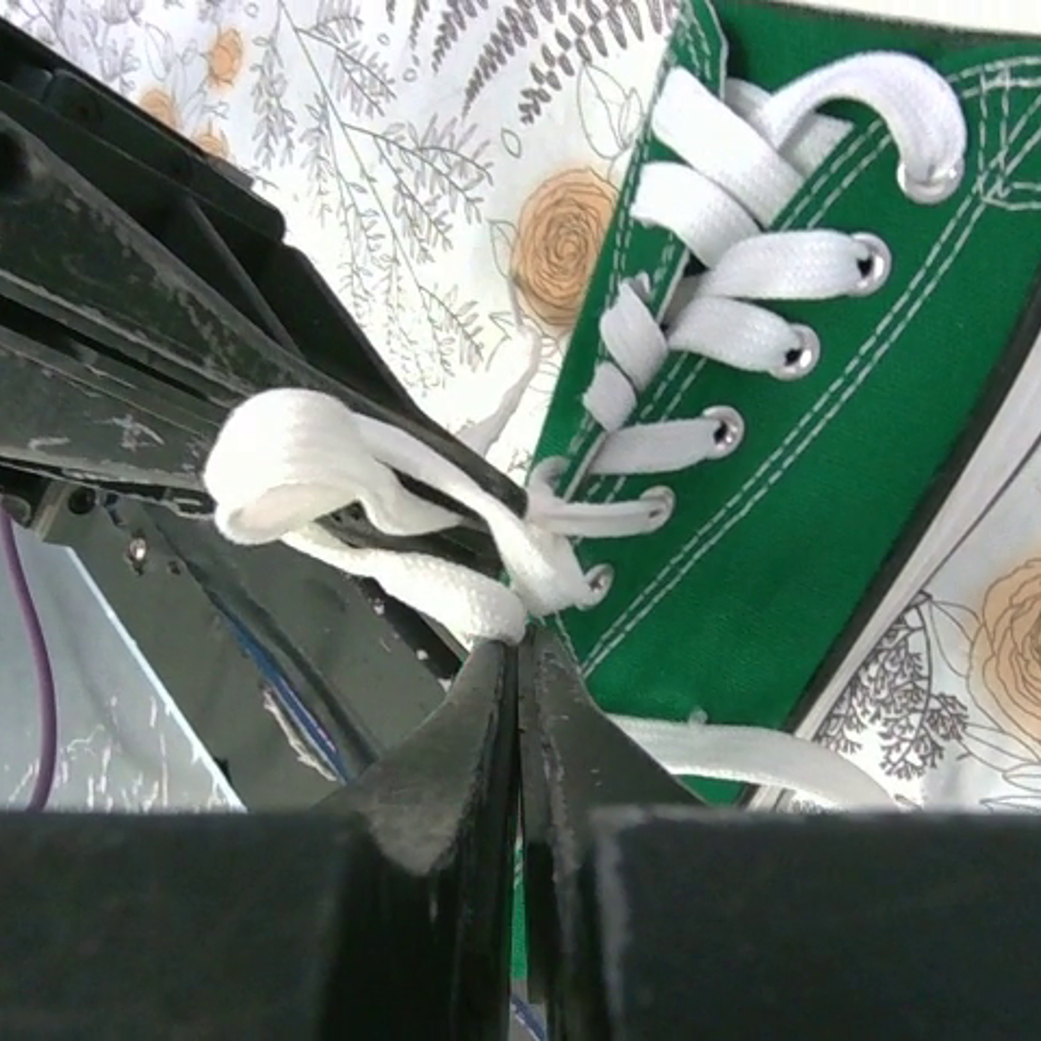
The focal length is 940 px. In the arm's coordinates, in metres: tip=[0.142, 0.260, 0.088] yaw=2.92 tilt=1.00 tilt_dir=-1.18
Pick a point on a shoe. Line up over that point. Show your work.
Shoe: at (896, 196)
Spot straight below the gripper: (665, 607)
Gap right in the image ~ 0.040 m
Gap up in the image ~ 0.071 m
Image right, in the arm's axes = (cos(yaw), sin(yaw)) = (cos(2.92), sin(2.92)) = (-0.976, 0.220)
Image up, in the arm's axes = (-sin(yaw), cos(yaw)) = (-0.220, -0.976)
Move = gap right * image right + gap up * image up = 0.040 * (-0.976, 0.220) + 0.071 * (-0.220, -0.976) = (-0.055, -0.060) m
Goal = tip + move = (0.142, 0.260) + (-0.055, -0.060) = (0.087, 0.200) m
Distance to move = sqrt((-0.055)**2 + (-0.060)**2) = 0.081 m
Already lined up (within 0.02 m)? 0.081 >= 0.02, so no
